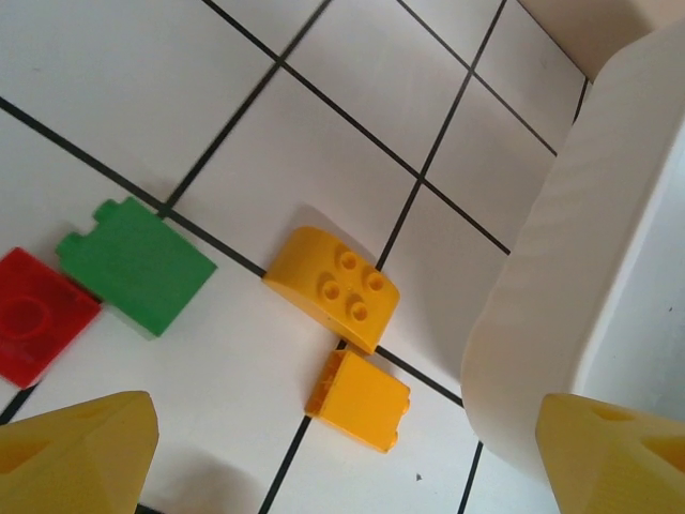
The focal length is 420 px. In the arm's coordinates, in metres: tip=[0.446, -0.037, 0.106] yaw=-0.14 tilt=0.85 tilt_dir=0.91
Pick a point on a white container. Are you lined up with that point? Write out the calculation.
White container: pixel (583, 315)
Spot straight below the gripper: (231, 392)
Offset right in the picture ≈ 0.078 m
Offset up in the picture ≈ 0.025 m
Picture right, in the arm's axes = (cos(yaw), sin(yaw)) = (cos(-0.14), sin(-0.14)) = (0.990, -0.140)
Picture up, in the arm's axes = (-sin(yaw), cos(yaw)) = (0.140, 0.990)
Move = offset right × picture right + offset up × picture up = 0.078 × (0.990, -0.140) + 0.025 × (0.140, 0.990) = (0.081, 0.014) m
Target = tip + move = (0.446, -0.037) + (0.081, 0.014) = (0.527, -0.023) m
Distance to move = √(0.081² + 0.014²) = 0.082 m
Lined up (within 0.02 m)? 0.082 ≥ 0.02, so no
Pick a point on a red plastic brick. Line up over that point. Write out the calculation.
Red plastic brick: pixel (46, 310)
Spot straight below the gripper: (231, 392)
Offset right in the picture ≈ -0.066 m
Offset up in the picture ≈ 0.027 m
Picture right, in the arm's axes = (cos(yaw), sin(yaw)) = (cos(-0.14), sin(-0.14)) = (0.990, -0.140)
Picture up, in the arm's axes = (-sin(yaw), cos(yaw)) = (0.140, 0.990)
Move = offset right × picture right + offset up × picture up = -0.066 × (0.990, -0.140) + 0.027 × (0.140, 0.990) = (-0.062, 0.036) m
Target = tip + move = (0.446, -0.037) + (-0.062, 0.036) = (0.384, -0.001) m
Distance to move = √((-0.062)² + 0.036²) = 0.072 m
Lined up before the move (within 0.02 m)? 0.072 ≥ 0.02, so no
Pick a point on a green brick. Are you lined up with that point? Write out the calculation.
Green brick: pixel (134, 262)
Spot straight below the gripper: (231, 392)
Offset right in the picture ≈ -0.043 m
Offset up in the picture ≈ 0.043 m
Picture right, in the arm's axes = (cos(yaw), sin(yaw)) = (cos(-0.14), sin(-0.14)) = (0.990, -0.140)
Picture up, in the arm's axes = (-sin(yaw), cos(yaw)) = (0.140, 0.990)
Move = offset right × picture right + offset up × picture up = -0.043 × (0.990, -0.140) + 0.043 × (0.140, 0.990) = (-0.037, 0.049) m
Target = tip + move = (0.446, -0.037) + (-0.037, 0.049) = (0.409, 0.012) m
Distance to move = √((-0.037)² + 0.049²) = 0.061 m
Lined up (within 0.02 m)? 0.061 ≥ 0.02, so no
